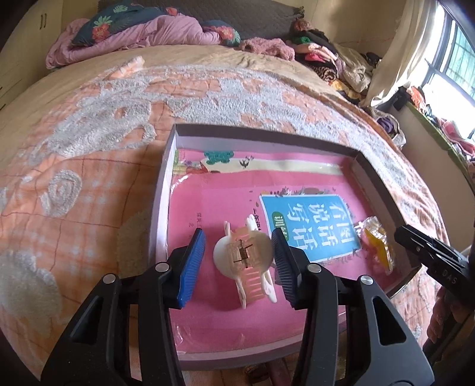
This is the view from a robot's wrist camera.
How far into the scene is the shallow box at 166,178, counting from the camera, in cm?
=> The depth is 16.4 centimetres.
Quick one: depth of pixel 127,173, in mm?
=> It's roughly 178 millimetres from the lens.
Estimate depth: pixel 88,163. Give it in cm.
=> Pixel 88,163 sits about 16.6 centimetres away.
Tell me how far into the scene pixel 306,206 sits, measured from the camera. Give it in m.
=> I'd say 0.201 metres.
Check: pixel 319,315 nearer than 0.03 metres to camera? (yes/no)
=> no
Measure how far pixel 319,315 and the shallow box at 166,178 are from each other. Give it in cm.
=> I get 15.9 centimetres.
